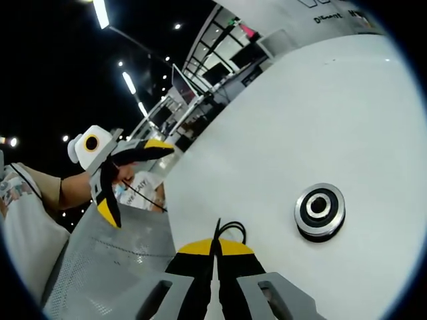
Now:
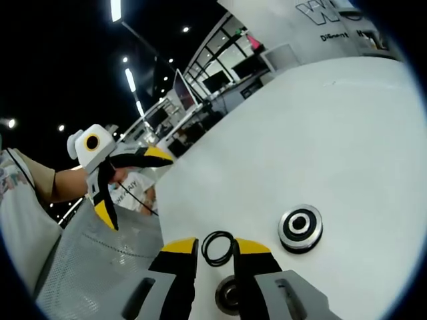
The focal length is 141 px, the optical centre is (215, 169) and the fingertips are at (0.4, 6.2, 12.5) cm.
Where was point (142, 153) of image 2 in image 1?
[142, 146]
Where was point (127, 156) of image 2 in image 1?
[128, 152]
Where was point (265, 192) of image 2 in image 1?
[276, 174]
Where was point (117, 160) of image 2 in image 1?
[119, 158]
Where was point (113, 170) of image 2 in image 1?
[117, 169]
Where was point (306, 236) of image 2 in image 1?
[327, 221]
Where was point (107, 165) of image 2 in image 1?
[109, 165]
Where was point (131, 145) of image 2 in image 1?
[132, 141]
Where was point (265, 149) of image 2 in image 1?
[271, 130]
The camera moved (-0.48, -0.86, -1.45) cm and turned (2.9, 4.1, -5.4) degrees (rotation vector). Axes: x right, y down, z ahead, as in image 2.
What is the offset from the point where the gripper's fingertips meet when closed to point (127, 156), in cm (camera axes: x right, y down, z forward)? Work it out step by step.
Match in image 1: (128, 152)
Lens distortion: large, but it mostly cancels out here
With the camera's turn undone = (128, 152) rotated by (-2.9, -4.1, 5.4) degrees = (116, 150)
Parallax in x = 116 − 127 = -11 px
Pixels from centre = 116 − 215 = -99 px
Depth = (focal length × move right − pixels from centre × move ahead) / parallax = (141 × (-0.48) − (-99) × (-1.45)) / (-11) = (-67.68 − 143.55) / (-11) = -211.23 / (-11) = 19.2 cm
Right of the camera ≈ -13.8 cm
Down from the camera ≈ -2.0 cm
From the fingertips = (right, down, depth) − fingertips = (-13.8, -2.0, 19.2) − (0.4, 6.2, 12.5) = (-14.2, -8.2, 6.7) cm
Would closing now pinch that exact spot? no
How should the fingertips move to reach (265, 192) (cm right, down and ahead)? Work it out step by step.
Match in image 1: (276, 174)
Lens distortion: small
With the camera's turn undone = (276, 174) rotated by (-2.9, -4.1, 5.4) degrees = (264, 186)
Parallax in y = 186 − 192 = -6 px, too small to triangulate
Depth ≈ 18.0 cm
Right of the camera ≈ 6.7 cm
Down from the camera ≈ 3.1 cm
From the fingertips = (right, down, depth) − fingertips = (6.7, 3.1, 18.0) − (0.4, 6.2, 12.5) = (6.3, -3.1, 5.5) cm
Would closing now pinch that exact spot? no
